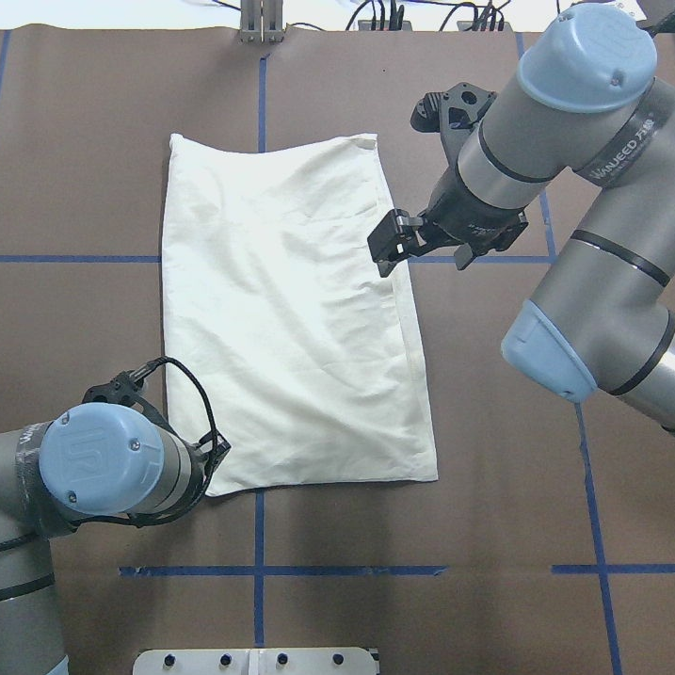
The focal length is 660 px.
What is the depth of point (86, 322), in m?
0.862
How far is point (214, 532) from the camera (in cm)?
77.0
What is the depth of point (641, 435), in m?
0.818
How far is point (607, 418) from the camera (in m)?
0.822
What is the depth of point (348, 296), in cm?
86.8
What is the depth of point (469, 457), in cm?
80.5
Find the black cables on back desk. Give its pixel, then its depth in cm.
(381, 11), 113.8 cm
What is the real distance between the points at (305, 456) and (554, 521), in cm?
30.5
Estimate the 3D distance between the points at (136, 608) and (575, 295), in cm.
56.8
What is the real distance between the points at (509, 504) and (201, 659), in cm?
39.6
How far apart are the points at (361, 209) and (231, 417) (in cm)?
34.2
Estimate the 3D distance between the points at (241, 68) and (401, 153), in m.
0.283
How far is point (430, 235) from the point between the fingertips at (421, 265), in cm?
9.2
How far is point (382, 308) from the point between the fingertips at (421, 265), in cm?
14.9
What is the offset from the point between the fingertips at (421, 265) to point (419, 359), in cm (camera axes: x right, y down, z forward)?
2.3, 10.7, 11.7
